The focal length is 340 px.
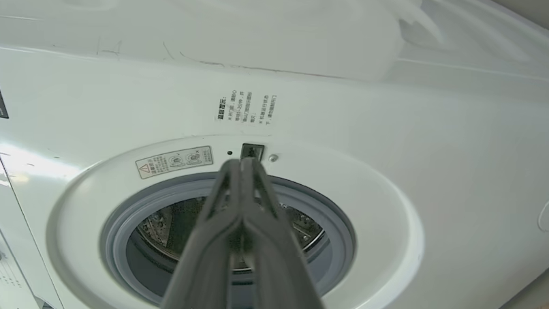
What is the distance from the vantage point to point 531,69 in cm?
38.1

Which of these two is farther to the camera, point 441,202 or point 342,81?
point 441,202

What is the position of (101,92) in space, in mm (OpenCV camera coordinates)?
(-141, -51, 258)

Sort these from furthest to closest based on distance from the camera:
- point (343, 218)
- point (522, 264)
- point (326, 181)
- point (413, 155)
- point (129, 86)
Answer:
point (522, 264) > point (343, 218) > point (326, 181) > point (413, 155) > point (129, 86)

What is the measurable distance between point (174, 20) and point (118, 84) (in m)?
0.098

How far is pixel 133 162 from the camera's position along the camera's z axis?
0.331m

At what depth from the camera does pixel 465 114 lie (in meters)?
0.311

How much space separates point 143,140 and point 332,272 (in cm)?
33.8

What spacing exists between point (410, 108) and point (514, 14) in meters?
0.494

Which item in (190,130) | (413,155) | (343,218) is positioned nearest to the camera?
(190,130)

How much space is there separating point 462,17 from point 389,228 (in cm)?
34.5

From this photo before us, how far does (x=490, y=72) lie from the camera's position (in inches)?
13.67

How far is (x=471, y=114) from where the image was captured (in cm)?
31.2

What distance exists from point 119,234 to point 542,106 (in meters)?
0.459

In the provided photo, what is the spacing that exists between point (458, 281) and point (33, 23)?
0.596m

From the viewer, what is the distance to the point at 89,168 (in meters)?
0.308

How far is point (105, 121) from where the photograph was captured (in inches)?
10.84

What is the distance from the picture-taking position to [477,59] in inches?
14.66

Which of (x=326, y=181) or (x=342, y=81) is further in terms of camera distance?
(x=326, y=181)

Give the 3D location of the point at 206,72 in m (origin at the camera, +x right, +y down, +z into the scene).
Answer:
(-0.053, -0.064, 0.257)

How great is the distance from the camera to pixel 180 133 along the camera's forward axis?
0.953ft

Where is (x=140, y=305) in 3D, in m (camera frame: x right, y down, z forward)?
(-0.218, 0.247, 0.529)

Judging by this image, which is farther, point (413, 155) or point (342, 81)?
point (413, 155)
